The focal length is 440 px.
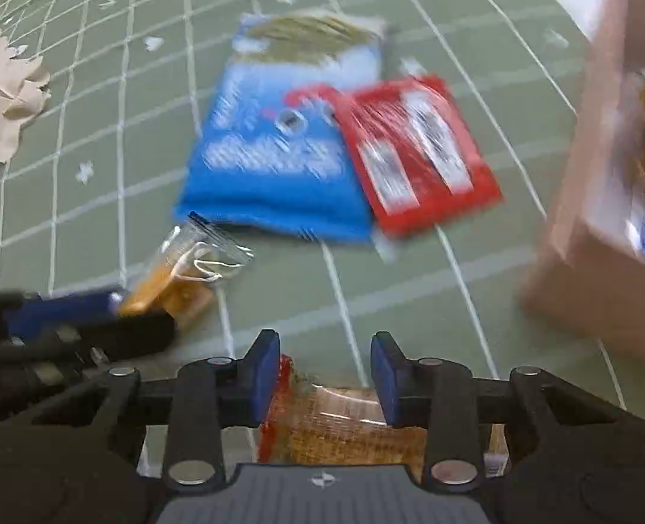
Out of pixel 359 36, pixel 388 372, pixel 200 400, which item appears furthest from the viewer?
pixel 359 36

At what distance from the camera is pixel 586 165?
0.426 feet

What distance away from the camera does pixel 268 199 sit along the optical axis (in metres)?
0.197

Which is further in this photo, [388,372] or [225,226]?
[225,226]

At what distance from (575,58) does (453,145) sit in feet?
0.375

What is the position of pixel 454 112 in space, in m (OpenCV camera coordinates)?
(0.065, -0.073, 0.204)

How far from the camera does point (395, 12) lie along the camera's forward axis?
248 mm

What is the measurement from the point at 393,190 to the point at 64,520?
17.3cm

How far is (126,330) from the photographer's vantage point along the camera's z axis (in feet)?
0.484

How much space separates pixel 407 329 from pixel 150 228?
0.135 metres

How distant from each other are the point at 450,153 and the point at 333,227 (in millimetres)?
64

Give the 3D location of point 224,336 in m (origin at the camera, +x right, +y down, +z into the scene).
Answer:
(-0.042, 0.033, 0.188)

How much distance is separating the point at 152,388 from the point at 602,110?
16.0 centimetres

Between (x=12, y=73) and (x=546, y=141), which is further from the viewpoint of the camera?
(x=12, y=73)

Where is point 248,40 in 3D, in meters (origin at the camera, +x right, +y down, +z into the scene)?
(-0.042, -0.125, 0.229)

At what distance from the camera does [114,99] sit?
0.842ft

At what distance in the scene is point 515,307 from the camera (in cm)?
17.3

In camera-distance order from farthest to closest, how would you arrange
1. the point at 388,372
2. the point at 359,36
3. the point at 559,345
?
the point at 359,36 > the point at 559,345 > the point at 388,372

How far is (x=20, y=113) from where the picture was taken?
26.9 centimetres

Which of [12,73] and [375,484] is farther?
[12,73]

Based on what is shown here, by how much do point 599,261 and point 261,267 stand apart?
0.138 metres

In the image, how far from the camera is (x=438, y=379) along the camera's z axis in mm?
89

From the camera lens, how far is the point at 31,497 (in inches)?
1.77
